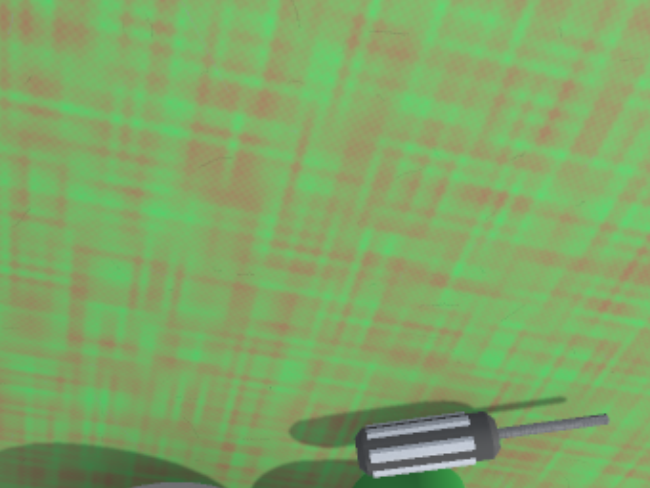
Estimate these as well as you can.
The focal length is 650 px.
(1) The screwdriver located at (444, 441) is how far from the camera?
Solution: Roughly 25 centimeters
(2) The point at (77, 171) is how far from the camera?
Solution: Roughly 19 centimeters
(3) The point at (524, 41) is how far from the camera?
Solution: Roughly 18 centimeters
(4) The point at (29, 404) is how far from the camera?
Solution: Roughly 25 centimeters
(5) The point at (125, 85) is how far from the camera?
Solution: Roughly 18 centimeters
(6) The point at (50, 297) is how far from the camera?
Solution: Roughly 22 centimeters
